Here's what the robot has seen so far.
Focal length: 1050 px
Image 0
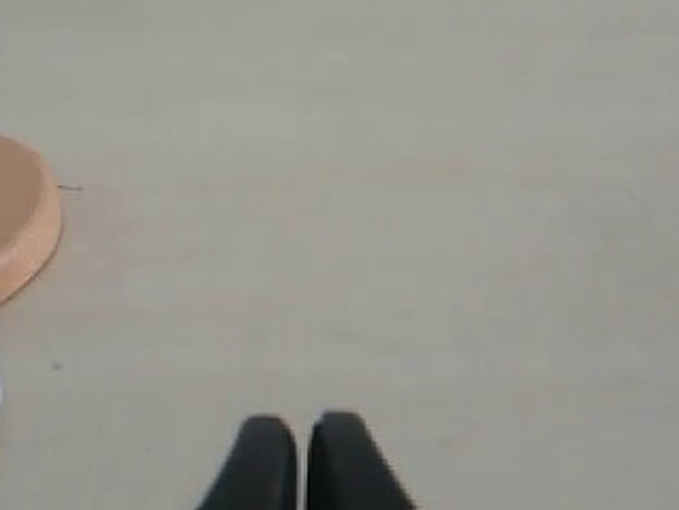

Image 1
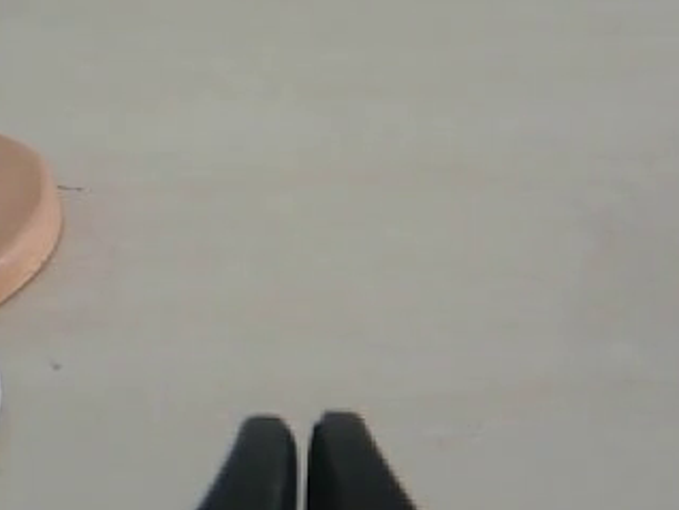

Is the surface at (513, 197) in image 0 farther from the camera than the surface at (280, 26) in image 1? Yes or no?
No.
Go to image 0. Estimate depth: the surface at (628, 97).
0.515 m.
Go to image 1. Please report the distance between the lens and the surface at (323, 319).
0.394 m.
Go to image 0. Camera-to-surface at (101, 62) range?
0.564 m.
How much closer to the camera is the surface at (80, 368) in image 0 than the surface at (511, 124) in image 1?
0.122 m.
